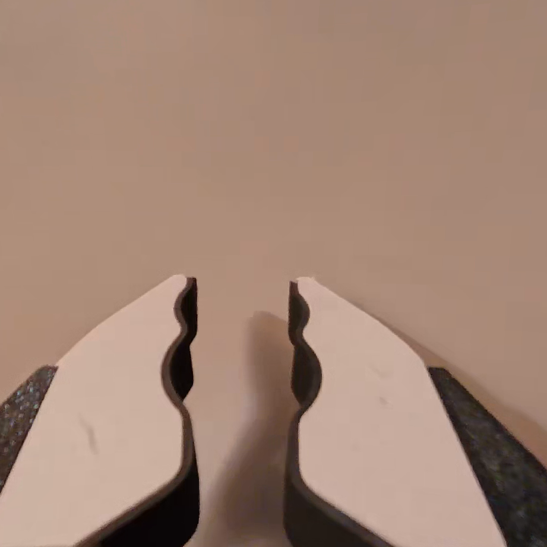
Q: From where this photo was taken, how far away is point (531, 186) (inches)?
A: Somewhere near 5.8 inches.
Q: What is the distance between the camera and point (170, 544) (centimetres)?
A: Point (170, 544) sits about 6.8 centimetres away.
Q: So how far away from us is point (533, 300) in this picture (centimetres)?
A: Somewhere near 13.3 centimetres.
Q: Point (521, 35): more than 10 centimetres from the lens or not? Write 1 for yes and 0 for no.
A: 1
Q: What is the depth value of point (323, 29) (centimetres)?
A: I'd say 20.5 centimetres.
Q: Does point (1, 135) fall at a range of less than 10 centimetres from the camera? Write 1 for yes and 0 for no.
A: 0
